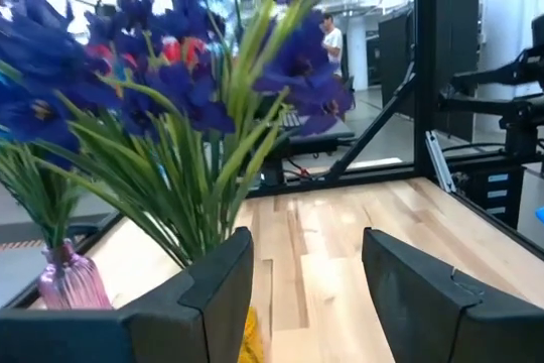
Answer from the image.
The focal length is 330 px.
how far left right up down to get on the pink vase at pixel column 70, row 282
Use cm.
left: 24.5 cm / down: 17.1 cm
